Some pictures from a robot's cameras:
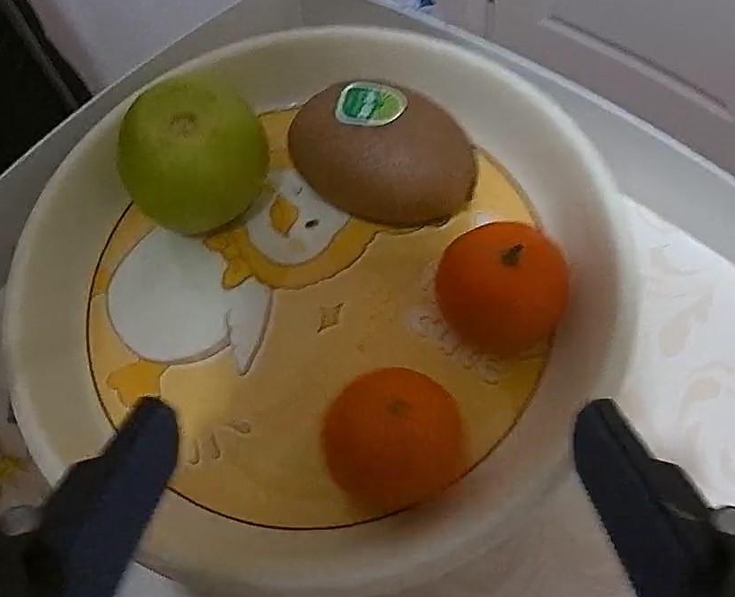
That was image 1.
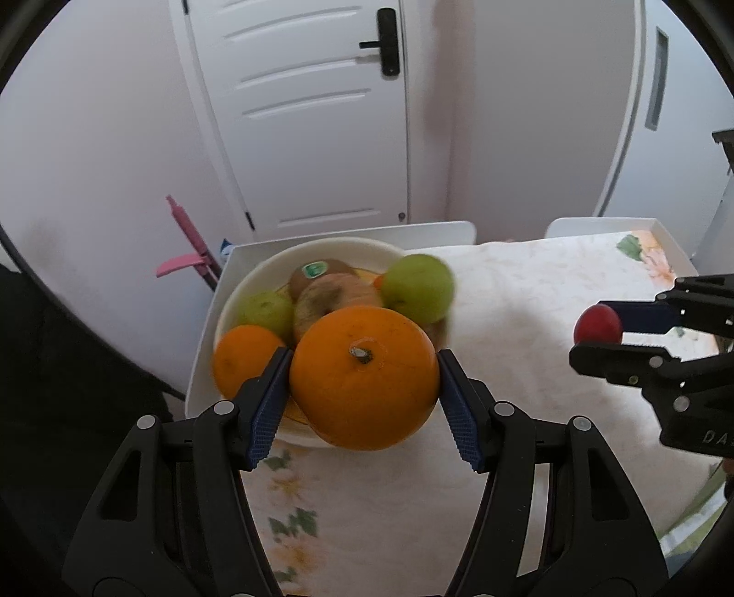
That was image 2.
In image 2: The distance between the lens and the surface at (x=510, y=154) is 62.2 centimetres.
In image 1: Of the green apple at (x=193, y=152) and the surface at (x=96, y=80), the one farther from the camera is the surface at (x=96, y=80).
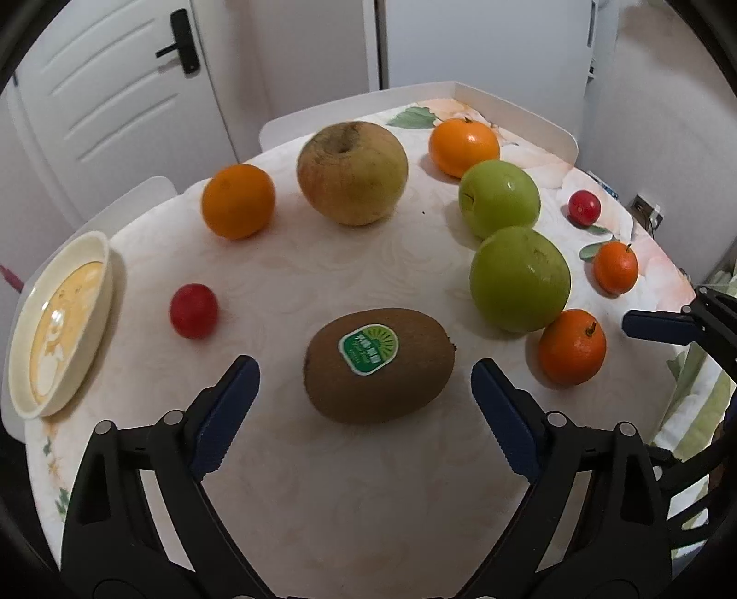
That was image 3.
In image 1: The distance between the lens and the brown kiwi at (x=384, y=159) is 16.3 centimetres.
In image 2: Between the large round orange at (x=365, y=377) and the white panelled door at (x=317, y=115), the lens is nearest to the large round orange.
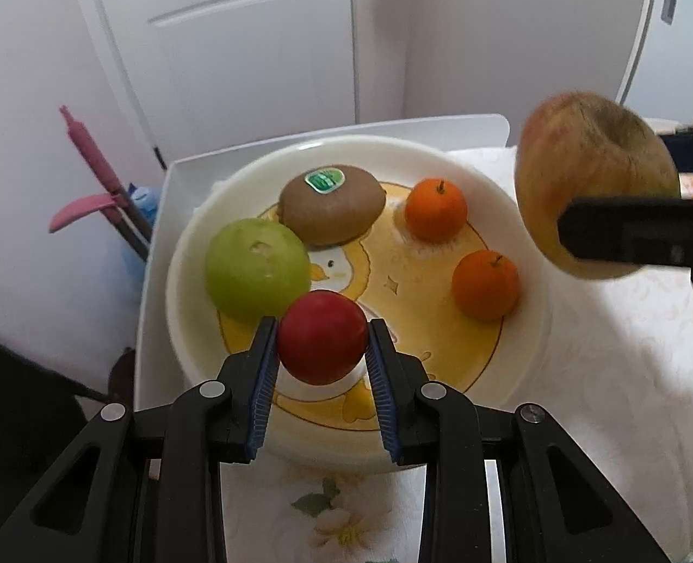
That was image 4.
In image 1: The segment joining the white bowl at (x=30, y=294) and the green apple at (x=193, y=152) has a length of 7.4 centimetres.
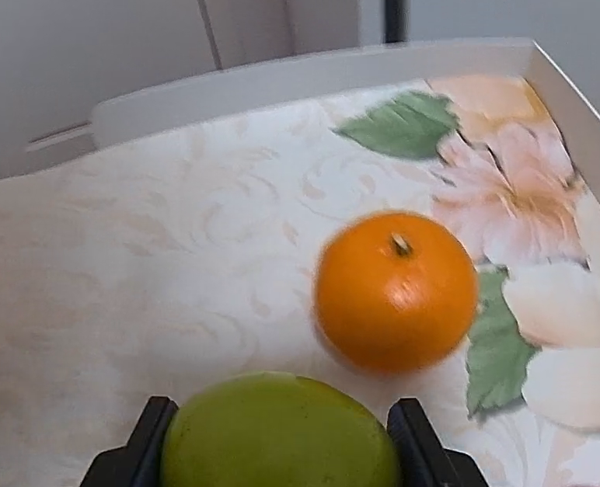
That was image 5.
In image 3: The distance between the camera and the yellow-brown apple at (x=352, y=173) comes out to 14.8 centimetres.
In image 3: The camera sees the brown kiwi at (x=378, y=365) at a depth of 9.8 centimetres.
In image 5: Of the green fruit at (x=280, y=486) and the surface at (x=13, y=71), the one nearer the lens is the green fruit at (x=280, y=486).
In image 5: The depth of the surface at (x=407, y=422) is 9.8 centimetres.
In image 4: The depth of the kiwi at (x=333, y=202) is 17.2 centimetres.
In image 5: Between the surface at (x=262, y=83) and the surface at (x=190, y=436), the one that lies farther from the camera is the surface at (x=262, y=83).
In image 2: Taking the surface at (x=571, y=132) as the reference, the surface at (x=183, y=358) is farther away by 37.0 centimetres.
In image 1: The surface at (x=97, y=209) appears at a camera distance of 18.9 centimetres.
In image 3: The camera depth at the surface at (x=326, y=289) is 16.2 centimetres.
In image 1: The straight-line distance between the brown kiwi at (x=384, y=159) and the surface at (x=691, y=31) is 102.8 centimetres.
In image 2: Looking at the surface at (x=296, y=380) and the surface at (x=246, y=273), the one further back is the surface at (x=246, y=273).
